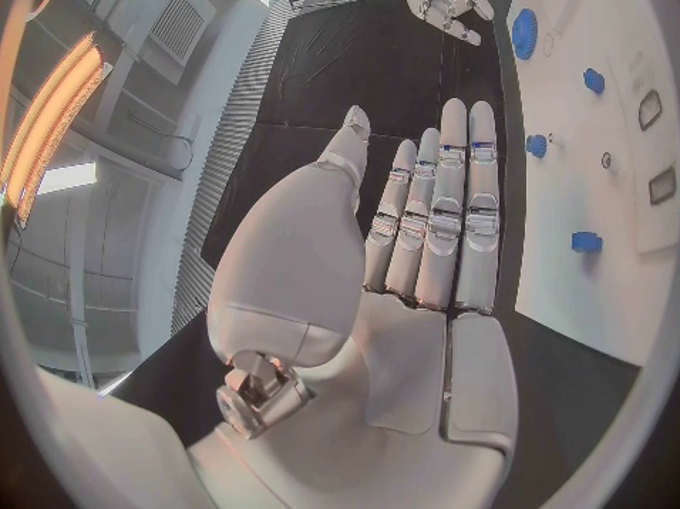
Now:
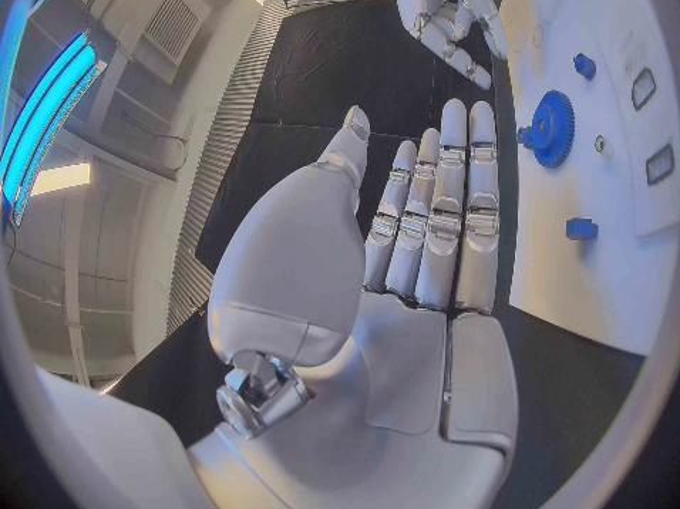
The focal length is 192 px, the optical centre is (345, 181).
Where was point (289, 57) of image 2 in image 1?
[295, 58]
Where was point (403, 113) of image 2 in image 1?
[409, 115]
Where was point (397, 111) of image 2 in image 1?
[403, 113]
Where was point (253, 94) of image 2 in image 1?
[259, 95]
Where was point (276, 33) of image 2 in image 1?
[282, 34]
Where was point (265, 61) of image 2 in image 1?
[270, 63]
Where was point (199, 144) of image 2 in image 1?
[205, 145]
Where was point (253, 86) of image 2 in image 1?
[259, 87]
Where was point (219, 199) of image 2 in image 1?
[225, 200]
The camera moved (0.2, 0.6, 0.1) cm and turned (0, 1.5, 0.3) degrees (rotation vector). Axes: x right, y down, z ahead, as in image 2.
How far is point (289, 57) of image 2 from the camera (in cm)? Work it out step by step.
In image 1: (295, 58)
Lens distortion: too large to triangulate
Depth ≈ 107.1 cm
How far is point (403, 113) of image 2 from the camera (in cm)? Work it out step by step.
In image 1: (409, 115)
Lens distortion: too large to triangulate
Depth ≈ 74.5 cm
